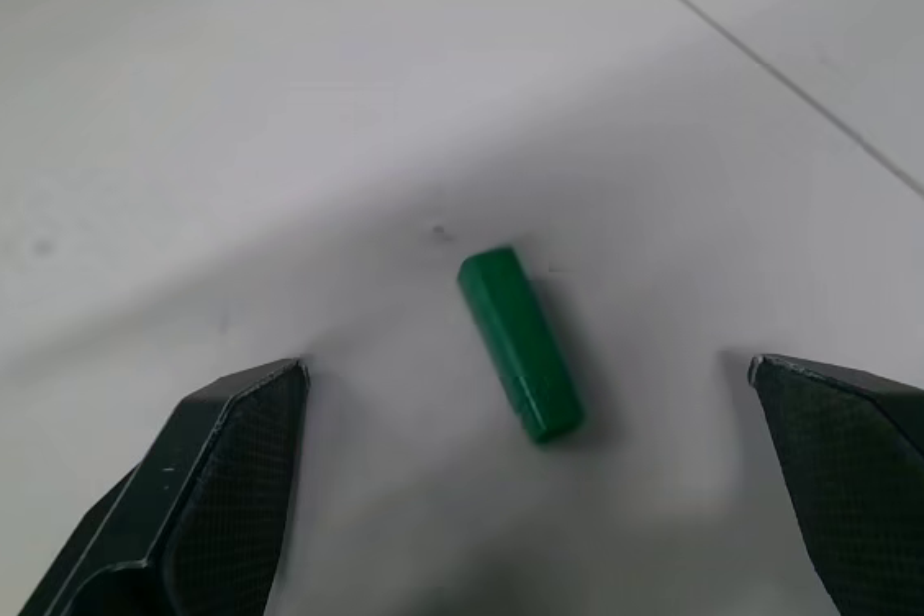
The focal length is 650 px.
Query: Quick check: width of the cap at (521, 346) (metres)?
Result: 0.011 metres
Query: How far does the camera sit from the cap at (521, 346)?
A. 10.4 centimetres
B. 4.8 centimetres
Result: A.
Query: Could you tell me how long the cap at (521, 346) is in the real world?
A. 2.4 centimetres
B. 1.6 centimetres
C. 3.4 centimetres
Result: C.
